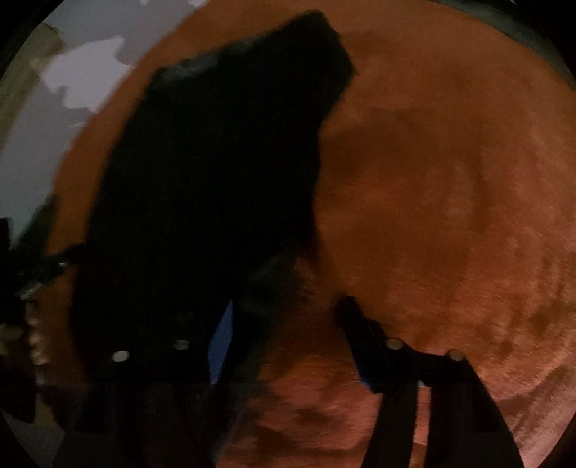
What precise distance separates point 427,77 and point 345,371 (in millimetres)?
237

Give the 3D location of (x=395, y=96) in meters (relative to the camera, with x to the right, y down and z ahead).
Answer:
(0.083, -0.110, 0.126)

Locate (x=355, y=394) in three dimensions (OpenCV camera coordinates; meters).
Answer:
(0.044, 0.098, 0.112)

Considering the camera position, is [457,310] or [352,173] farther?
[352,173]

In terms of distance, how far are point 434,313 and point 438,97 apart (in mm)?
158

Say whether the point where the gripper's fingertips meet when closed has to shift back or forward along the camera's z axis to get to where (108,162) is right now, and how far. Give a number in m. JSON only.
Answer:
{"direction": "forward", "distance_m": 0.116}

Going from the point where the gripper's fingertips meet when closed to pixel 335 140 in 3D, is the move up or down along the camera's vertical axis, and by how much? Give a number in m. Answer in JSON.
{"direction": "up", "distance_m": 0.104}

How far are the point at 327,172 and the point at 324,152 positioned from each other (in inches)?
0.56

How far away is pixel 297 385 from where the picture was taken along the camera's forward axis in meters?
0.125

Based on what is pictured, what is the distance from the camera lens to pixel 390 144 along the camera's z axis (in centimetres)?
12.2

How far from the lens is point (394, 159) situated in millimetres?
120

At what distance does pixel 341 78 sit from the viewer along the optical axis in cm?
14.5

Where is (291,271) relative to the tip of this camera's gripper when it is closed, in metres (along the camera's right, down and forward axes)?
(0.002, -0.017, 0.012)

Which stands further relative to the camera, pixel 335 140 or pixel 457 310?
pixel 335 140

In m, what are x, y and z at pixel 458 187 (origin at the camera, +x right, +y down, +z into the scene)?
(0.106, -0.033, 0.103)

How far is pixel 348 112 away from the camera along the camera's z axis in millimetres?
135

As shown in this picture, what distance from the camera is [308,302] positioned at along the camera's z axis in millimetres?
135

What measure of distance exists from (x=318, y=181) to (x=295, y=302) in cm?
7.9

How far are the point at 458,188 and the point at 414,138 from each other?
0.145 feet

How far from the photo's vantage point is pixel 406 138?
0.391 ft

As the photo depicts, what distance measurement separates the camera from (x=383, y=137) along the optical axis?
12.3 centimetres

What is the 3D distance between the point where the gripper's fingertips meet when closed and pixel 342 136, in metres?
0.113

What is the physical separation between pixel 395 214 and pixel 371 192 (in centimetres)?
2.0

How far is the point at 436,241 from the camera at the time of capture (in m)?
0.105
